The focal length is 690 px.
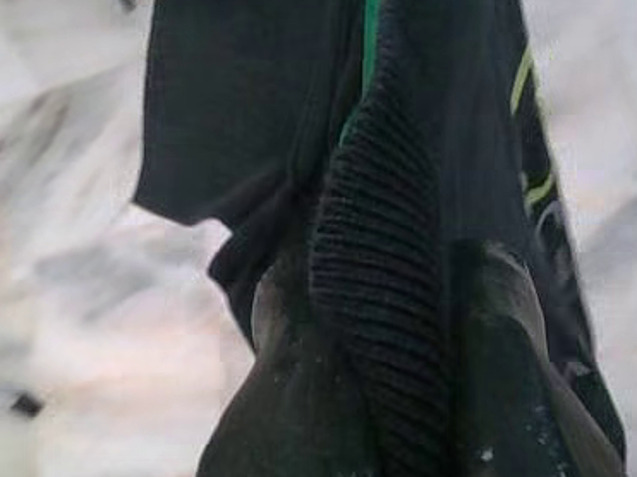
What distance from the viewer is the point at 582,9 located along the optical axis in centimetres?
93.8

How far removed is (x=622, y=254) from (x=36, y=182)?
83.7 cm

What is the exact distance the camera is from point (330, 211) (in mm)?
67

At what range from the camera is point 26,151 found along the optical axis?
43.29 inches

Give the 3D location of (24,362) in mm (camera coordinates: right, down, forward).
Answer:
(-396, 169, 939)

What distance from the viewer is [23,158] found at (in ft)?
3.597

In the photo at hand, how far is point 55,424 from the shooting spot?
35.03 inches

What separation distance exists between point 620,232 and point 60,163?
803 millimetres

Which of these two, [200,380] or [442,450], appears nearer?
[442,450]

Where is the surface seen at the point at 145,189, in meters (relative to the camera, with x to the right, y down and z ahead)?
(-0.043, -0.012, 0.174)

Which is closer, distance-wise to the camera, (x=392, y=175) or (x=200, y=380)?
(x=392, y=175)

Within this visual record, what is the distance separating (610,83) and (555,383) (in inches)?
36.36

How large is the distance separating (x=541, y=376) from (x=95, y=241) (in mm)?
992

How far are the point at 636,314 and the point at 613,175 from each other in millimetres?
176

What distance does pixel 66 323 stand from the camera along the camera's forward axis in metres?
0.949

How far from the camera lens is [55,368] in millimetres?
923

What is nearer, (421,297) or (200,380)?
(421,297)

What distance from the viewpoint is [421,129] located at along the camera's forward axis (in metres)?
0.075

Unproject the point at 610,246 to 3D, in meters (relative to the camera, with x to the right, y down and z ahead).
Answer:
(0.346, 0.009, 0.810)

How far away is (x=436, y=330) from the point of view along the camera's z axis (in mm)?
63
